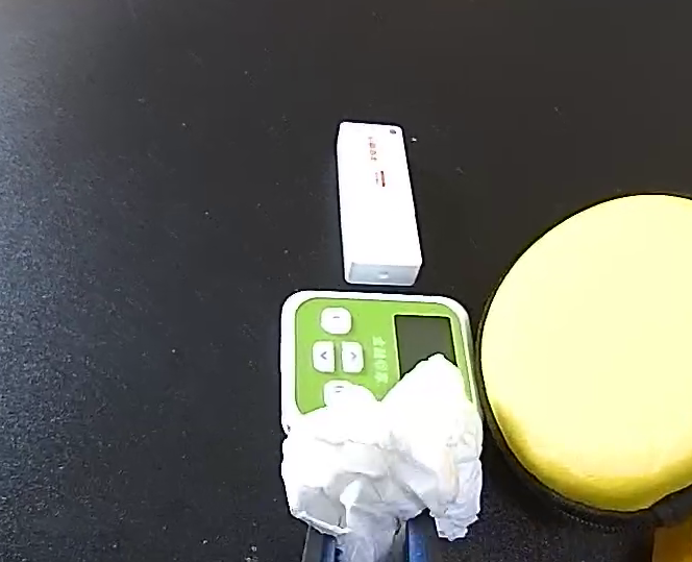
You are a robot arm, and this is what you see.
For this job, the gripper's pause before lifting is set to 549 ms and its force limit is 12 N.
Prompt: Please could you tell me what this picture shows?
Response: It shows a gripper at a crumpled white tissue on a dark surface, with a green and white device, a white box and a rounded yellow case nearby.

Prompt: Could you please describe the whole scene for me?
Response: A blue-edged gripper at the bottom of the view is at a crumpled white tissue, which partly covers a green and white device with buttons and a dark screen. A small white box with reddish print lies just beyond the device, and a rounded yellow case with a dark edge sits to the right. Everything rests on a dark surface.

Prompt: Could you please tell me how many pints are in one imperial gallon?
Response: There are 8 imperial pints in one imperial gallon.

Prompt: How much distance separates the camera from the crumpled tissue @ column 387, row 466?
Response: 0.106 meters

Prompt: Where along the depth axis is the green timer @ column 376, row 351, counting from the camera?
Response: 0.151 meters

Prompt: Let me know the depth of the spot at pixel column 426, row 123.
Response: 0.220 meters

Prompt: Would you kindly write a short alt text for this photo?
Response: A crumpled white tissue over a green and white device, beside a white box and a yellow case on a dark surface.

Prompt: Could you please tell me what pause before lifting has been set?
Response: 549 ms

